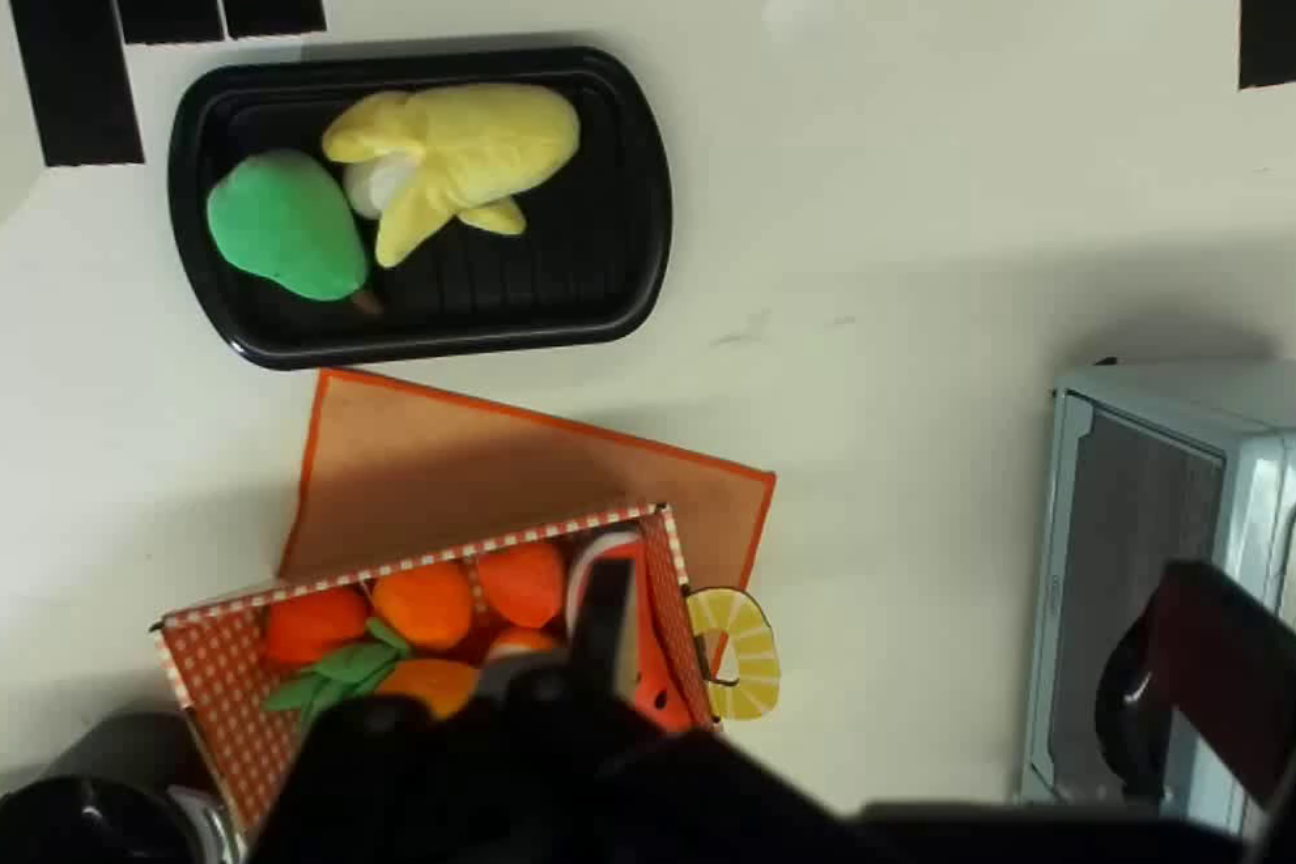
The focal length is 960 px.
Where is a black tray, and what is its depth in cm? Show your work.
Pixel: (485, 292)
Endpoints: (172, 222), (668, 194)
Size in pixels = √((668 − 172)² + (222 − 194)²) = 497 px
Real size ≈ 25.8 cm
Distance from the camera = focal length × real size / size in pixels = 960 × 25.8 / 497 = 49.8 cm
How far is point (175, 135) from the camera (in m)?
0.49
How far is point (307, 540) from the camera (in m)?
0.58
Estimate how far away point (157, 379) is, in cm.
54.5
